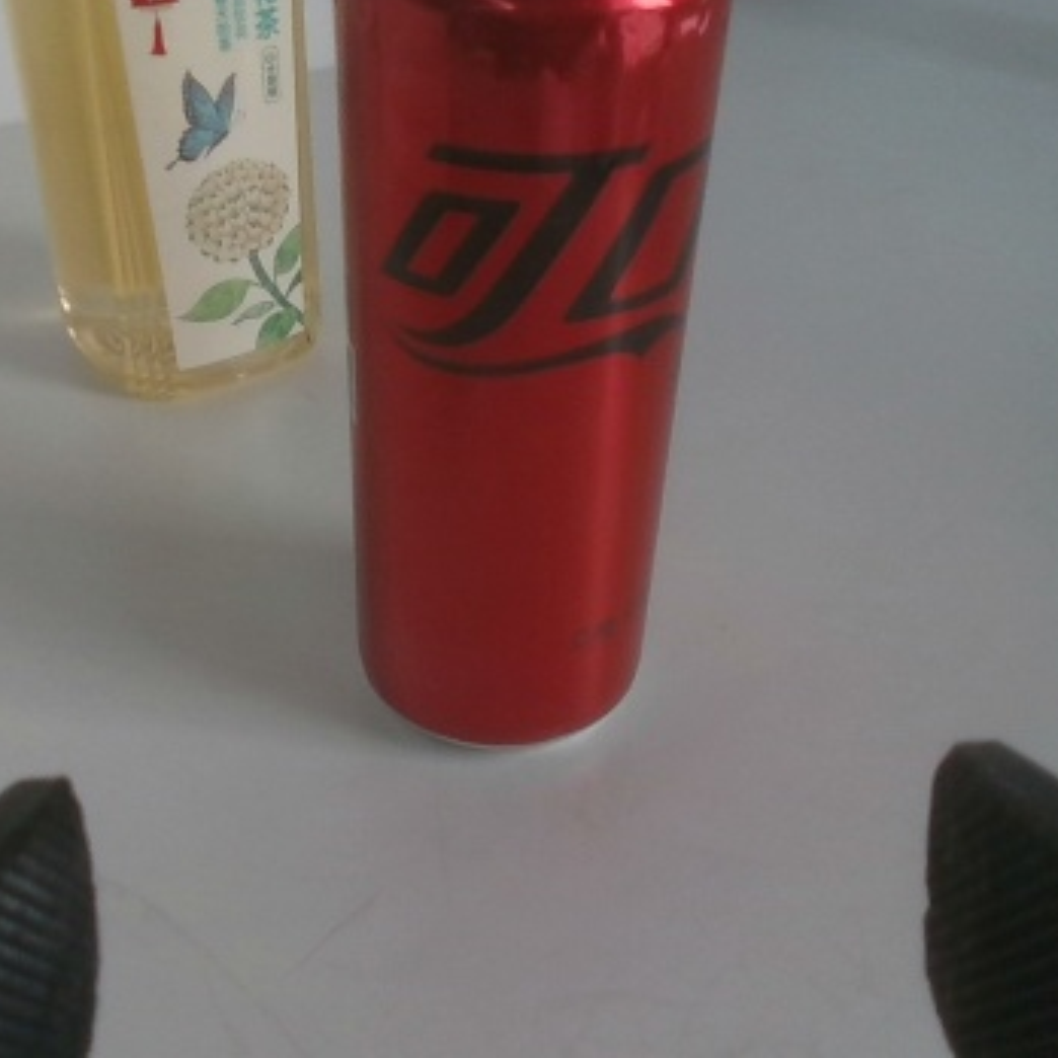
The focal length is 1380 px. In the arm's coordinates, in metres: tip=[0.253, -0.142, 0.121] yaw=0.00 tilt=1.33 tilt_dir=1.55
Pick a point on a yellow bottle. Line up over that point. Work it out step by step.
Yellow bottle: at (171, 174)
Spot straight below the gripper: below the picture
Gap right in the picture ~ -0.071 m
Gap up in the picture ~ 0.224 m
Picture right, in the arm's axes = (cos(yaw), sin(yaw)) = (cos(0.00), sin(0.00)) = (1.000, 0.000)
Picture up, in the arm's axes = (-sin(yaw), cos(yaw)) = (0.000, 1.000)
Move = gap right * picture right + gap up * picture up = -0.071 * (1.000, 0.000) + 0.224 * (0.000, 1.000) = (-0.071, 0.224) m
New position = tip + move = (0.253, -0.142) + (-0.071, 0.224) = (0.182, 0.082) m
Length of the move = sqrt((-0.071)**2 + 0.224**2) = 0.235 m
Lined up before moving (within 0.02 m)? 0.235 >= 0.02, so no
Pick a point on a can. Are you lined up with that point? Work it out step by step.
Can: at (521, 360)
Spot straight below the gripper: below the picture
Gap right in the picture ~ 0.004 m
Gap up in the picture ~ 0.101 m
Picture right, in the arm's axes = (cos(yaw), sin(yaw)) = (cos(0.00), sin(0.00)) = (1.000, 0.000)
Picture up, in the arm's axes = (-sin(yaw), cos(yaw)) = (0.000, 1.000)
Move = gap right * picture right + gap up * picture up = 0.004 * (1.000, 0.000) + 0.101 * (0.000, 1.000) = (0.004, 0.101) m
New position = tip + move = (0.253, -0.142) + (0.004, 0.101) = (0.257, -0.041) m
Length of the move = sqrt(0.004**2 + 0.101**2) = 0.101 m
Lined up (within 0.02 m)? 0.101 >= 0.02, so no
